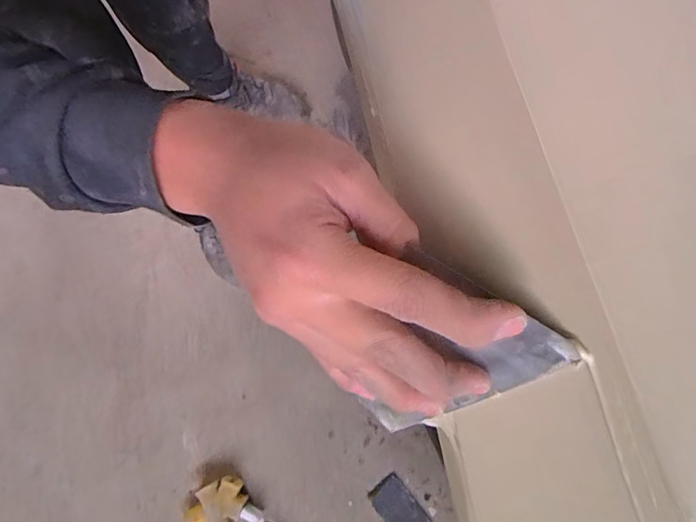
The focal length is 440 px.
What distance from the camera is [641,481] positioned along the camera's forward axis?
15.7 centimetres

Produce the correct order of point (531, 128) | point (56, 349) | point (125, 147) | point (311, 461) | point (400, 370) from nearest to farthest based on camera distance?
1. point (531, 128)
2. point (400, 370)
3. point (125, 147)
4. point (311, 461)
5. point (56, 349)

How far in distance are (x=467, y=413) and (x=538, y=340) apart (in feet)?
0.216

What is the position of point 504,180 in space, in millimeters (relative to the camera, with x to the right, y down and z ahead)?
(67, -35, 181)

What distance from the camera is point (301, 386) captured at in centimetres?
98.4

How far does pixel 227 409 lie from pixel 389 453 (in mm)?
344

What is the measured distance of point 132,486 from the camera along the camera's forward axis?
3.118ft

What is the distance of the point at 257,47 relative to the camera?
1.198m

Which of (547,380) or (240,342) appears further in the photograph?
(240,342)

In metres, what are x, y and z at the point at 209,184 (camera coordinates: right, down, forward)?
(-0.061, -0.035, 0.201)

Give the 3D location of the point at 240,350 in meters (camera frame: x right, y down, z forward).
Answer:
(-0.227, 0.188, 1.008)

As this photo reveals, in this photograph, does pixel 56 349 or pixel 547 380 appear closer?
pixel 547 380

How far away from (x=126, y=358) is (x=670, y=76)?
3.588 feet

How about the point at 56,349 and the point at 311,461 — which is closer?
the point at 311,461

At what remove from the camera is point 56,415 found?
1.020 m

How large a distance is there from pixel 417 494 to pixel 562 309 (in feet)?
2.848

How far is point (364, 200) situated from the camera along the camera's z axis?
188mm

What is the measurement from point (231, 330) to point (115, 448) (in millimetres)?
306

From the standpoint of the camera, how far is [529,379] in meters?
0.187

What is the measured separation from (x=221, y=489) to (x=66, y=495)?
304 mm

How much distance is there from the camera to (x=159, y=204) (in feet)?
0.749

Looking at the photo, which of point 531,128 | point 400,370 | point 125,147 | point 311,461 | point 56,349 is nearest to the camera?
point 531,128

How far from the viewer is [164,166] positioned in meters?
0.216
